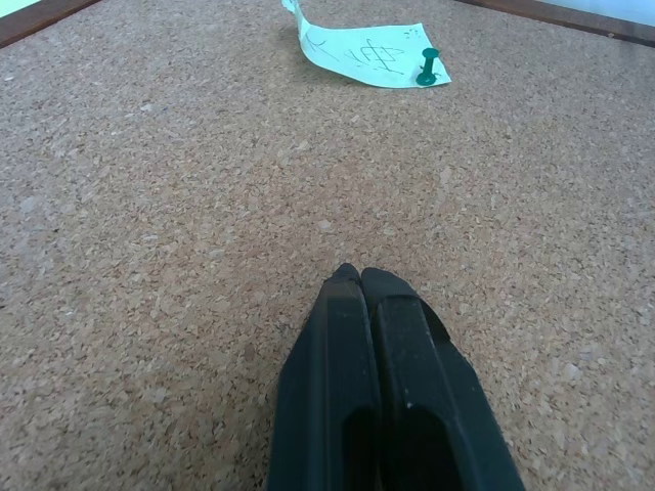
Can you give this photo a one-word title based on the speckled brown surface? Corkboard
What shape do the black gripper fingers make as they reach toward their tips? They narrow to a blunt point, like a tapered wedge.
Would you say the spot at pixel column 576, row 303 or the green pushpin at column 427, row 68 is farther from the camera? Ranking the spot at pixel column 576, row 303 and the green pushpin at column 427, row 68 by depth, the farther comes out as the green pushpin at column 427, row 68.
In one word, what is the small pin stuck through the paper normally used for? Fastening
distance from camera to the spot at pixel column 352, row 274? The camera sees the spot at pixel column 352, row 274 at a depth of 0.103 m.
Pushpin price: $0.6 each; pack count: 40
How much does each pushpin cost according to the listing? Each pushpin costs $0.6.
